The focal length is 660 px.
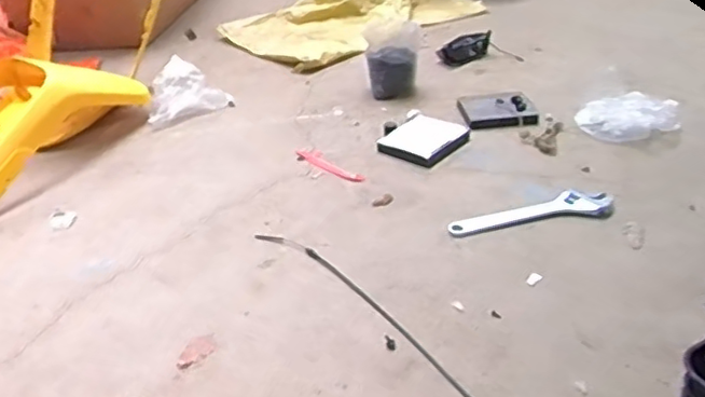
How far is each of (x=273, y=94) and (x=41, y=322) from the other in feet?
3.545

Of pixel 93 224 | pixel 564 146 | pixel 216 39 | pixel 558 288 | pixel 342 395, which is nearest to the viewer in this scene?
pixel 342 395

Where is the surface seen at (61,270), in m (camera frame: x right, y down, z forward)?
(-0.572, 0.141, 1.322)

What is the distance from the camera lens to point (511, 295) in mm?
1193

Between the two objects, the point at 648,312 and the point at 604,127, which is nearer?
the point at 648,312

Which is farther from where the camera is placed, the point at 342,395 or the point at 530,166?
the point at 530,166

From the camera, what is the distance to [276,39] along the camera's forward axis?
244.7cm

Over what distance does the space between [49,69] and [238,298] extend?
91.5cm

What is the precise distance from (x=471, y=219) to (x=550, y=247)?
174mm

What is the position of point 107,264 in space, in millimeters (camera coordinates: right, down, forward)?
(-491, 133, 1342)

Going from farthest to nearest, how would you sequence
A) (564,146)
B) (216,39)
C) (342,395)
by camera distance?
1. (216,39)
2. (564,146)
3. (342,395)

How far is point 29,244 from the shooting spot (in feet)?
4.651

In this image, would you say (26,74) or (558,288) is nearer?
(558,288)

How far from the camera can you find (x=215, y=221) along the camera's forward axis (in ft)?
4.743

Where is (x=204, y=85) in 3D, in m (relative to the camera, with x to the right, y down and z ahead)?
(-0.435, -0.331, 1.954)

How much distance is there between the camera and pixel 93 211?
150.5 centimetres

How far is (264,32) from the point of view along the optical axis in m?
2.502

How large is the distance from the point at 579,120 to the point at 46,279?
131.3cm

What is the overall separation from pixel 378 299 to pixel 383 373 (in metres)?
0.169

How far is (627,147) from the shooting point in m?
1.610

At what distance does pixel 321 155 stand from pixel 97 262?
1.985 ft

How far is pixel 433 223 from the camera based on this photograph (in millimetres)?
1399

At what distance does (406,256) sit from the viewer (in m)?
1.314
